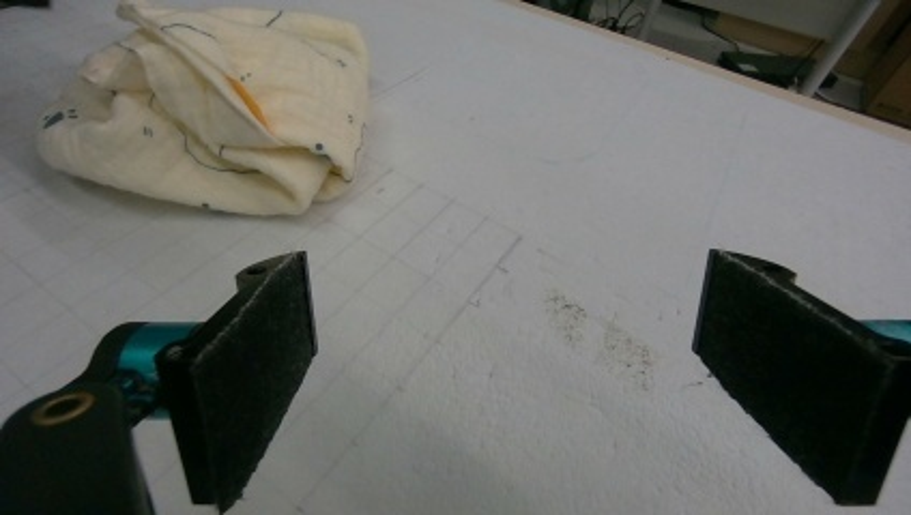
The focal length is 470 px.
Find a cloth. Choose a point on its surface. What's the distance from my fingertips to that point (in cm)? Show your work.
Where the fingertips would meet: at (492, 284), depth ≈ 11.2 cm
Cloth: at (215, 106), depth ≈ 18.9 cm
Forward = object depth - fingertip depth = 18.9 - 11.2 = 7.7 cm
Right of the fingertips ≈ -10.6 cm
Down from the fingertips ≈ -6.8 cm
Straight-line distance = sqrt(forward^2 + right^2 + down^2) = sqrt(7.7^2 + (-10.6)^2 + (-6.8)^2) = 14.8 cm
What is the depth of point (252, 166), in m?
0.198
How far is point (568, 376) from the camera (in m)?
0.175
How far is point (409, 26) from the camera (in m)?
0.371
